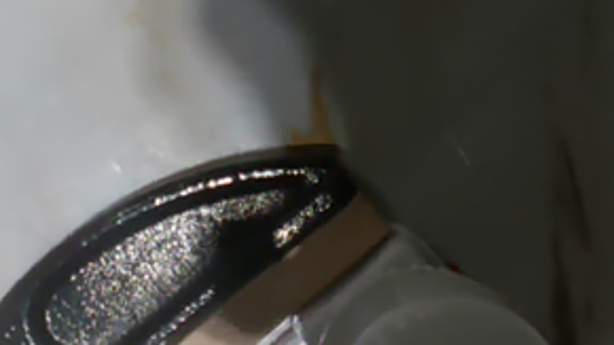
[request] What's the camera depth reading for pixel (492, 343) in meters?
[reply] approximately 0.193 m
[request] Pixel (233, 83) — depth in meters?
[reply] approximately 0.296 m
[request] Work out how far pixel (335, 257) is from the camera's viewpoint. (in meters)
[reply] approximately 0.277 m
[request] Quick sanity check: pixel (420, 134) more than 0.5 m out from the camera? Return a boolean.
[reply] false
[request] Distance from camera to pixel (515, 58): does it exceed 0.15 m? Return a boolean.
[reply] true
[request] What depth does the camera see pixel (494, 261) at in meters?
[reply] approximately 0.301 m
